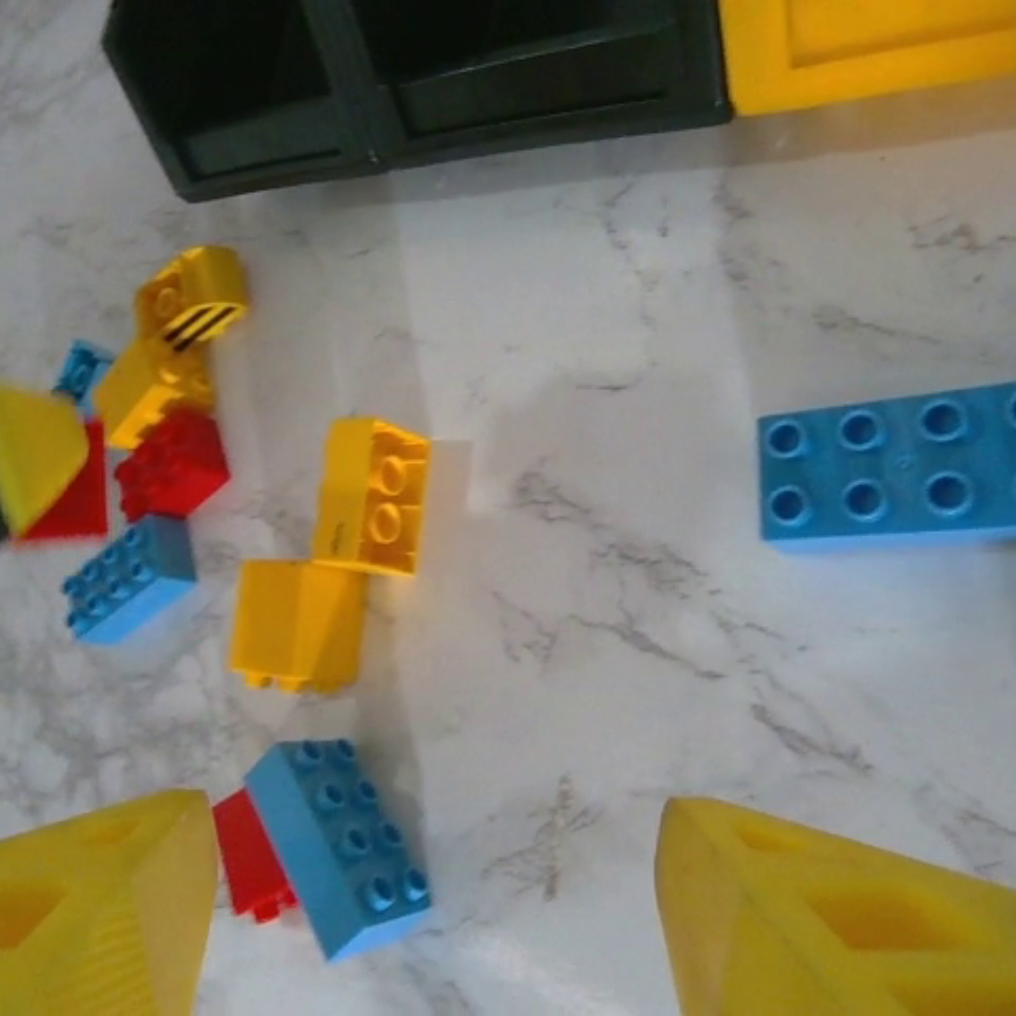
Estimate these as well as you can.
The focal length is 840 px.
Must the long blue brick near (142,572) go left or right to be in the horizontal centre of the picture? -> Right
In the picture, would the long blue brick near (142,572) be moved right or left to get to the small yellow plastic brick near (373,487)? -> Right
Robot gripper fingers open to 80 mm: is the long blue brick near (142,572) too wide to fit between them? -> No
